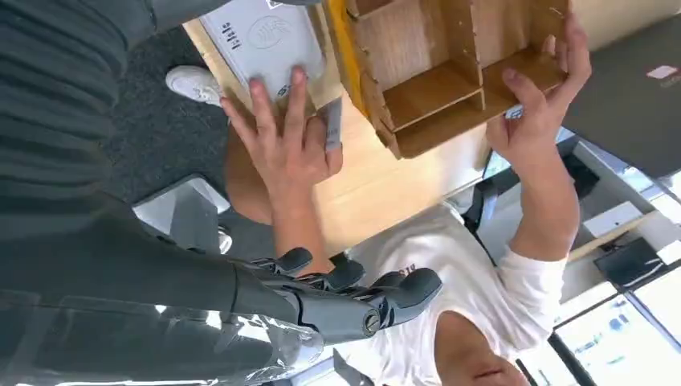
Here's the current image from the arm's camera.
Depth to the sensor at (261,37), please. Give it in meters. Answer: about 0.297 m
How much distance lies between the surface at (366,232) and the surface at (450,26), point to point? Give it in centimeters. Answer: about 49.6 cm
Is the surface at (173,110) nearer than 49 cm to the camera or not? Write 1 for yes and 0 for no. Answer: 0
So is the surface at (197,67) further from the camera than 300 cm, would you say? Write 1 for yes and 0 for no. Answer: 0
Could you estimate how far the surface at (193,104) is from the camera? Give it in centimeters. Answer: about 119.9 cm
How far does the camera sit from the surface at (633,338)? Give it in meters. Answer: about 4.182 m
